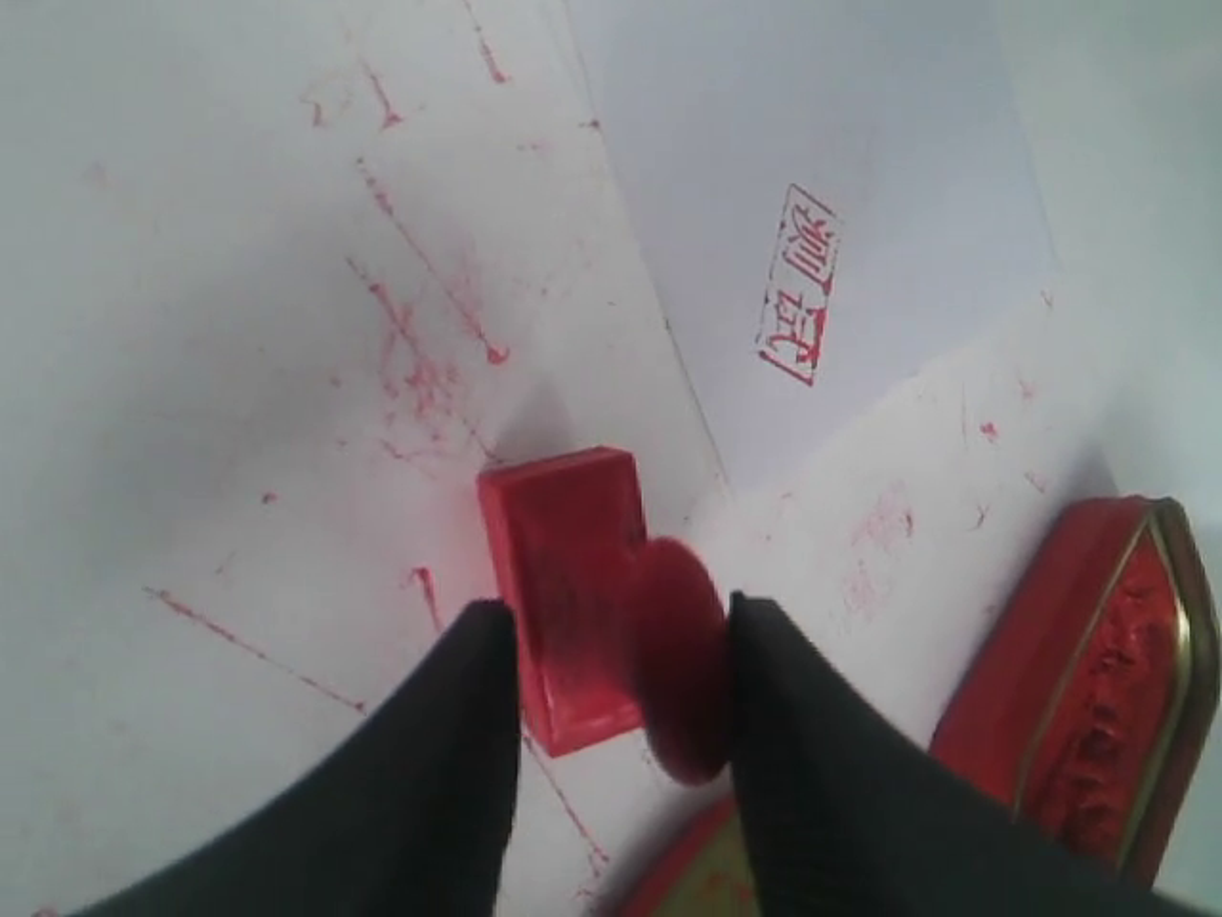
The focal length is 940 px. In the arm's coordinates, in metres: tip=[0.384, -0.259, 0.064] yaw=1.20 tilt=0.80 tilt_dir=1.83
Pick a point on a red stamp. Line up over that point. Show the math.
Red stamp: pixel (787, 339)
Where the gripper would land: (620, 666)
Offset right in the picture ~ 0.077 m
Offset up in the picture ~ 0.053 m
Picture right, in the arm's axes = (cos(yaw), sin(yaw)) = (cos(1.20), sin(1.20)) = (0.362, 0.932)
Picture up, in the arm's axes = (-sin(yaw), cos(yaw)) = (-0.932, 0.362)
Move = offset right * picture right + offset up * picture up = 0.077 * (0.362, 0.932) + 0.053 * (-0.932, 0.362) = (-0.022, 0.091) m
Target = tip + move = (0.384, -0.259) + (-0.022, 0.091) = (0.362, -0.168) m
Distance to move = sqrt((-0.022)**2 + 0.091**2) = 0.094 m
Lined up before moving (within 0.02 m)? 0.094 >= 0.02, so no
